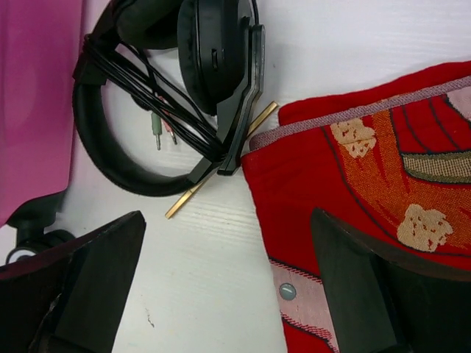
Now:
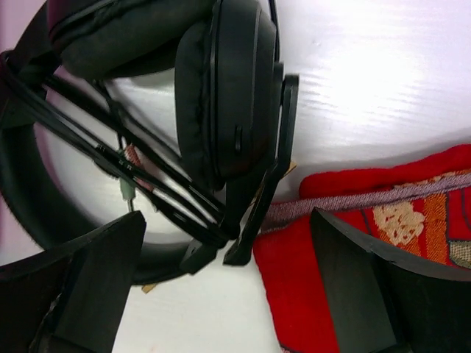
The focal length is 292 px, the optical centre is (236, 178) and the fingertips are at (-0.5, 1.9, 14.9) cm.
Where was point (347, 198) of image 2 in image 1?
[312, 120]
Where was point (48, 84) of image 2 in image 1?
[111, 53]
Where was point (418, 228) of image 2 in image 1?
[371, 141]
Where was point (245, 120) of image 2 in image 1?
[218, 45]
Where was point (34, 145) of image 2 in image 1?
[100, 101]
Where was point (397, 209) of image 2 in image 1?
[349, 123]
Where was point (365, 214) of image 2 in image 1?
[324, 130]
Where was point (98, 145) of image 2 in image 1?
[140, 89]
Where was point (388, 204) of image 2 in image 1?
[342, 121]
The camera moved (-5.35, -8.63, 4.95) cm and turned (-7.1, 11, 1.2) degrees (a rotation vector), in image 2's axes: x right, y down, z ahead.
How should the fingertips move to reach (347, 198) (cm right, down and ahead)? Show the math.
Match in image 1: (312, 120)
Lens distortion: small
Corrected for the turn = (312, 120) rotated by (7.1, -11, -1.2) degrees = (254, 83)
Shift in y = 83 − 198 = -115 px
Pixels from centre = 83 − 178 = -95 px
Depth = (focal length × move down − pixels from centre × move ahead) ÷ shift = (292 × (-8.63) − (-95) × 4.95) ÷ (-115) = (-2519.96 − (-470.25)) ÷ (-115) = -2049.71 ÷ (-115) = 17.8 cm
Right of the camera = (x − centre x) × depth ÷ focal length = (347 − 236) × 17.8 ÷ 292 = 6.8 cm
Down from the camera = (y − centre y) × depth ÷ focal length = (198 − 178) × 17.8 ÷ 292 = 1.2 cm
From the fingertips = (right, down, depth) − fingertips = (6.8, 1.2, 17.8) − (-0.5, 1.9, 14.9) = (7.3, -0.7, 2.9) cm
Between the fingers? no
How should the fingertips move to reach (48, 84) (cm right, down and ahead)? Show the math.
Match in image 1: (111, 53)
Lens distortion: small
Corrected for the turn = (111, 53) rotated by (7.1, -11, -1.2) degrees = (22, -7)
Shift in y = -7 − 84 = -91 px
Pixels from centre = -7 − 178 = -185 px
Depth = (focal length × move down − pixels from centre × move ahead) ÷ shift = (292 × (-8.63) − (-185) × 4.95) ÷ (-91) = (-2519.96 − (-915.75)) ÷ (-91) = -1604.21 ÷ (-91) = 17.6 cm
Right of the camera ≈ -11.5 cm
Down from the camera ≈ -5.8 cm
From the fingertips = (right, down, depth) − fingertips = (-11.5, -5.8, 17.6) − (-0.5, 1.9, 14.9) = (-11.0, -7.7, 2.7) cm
Between the fingers? no
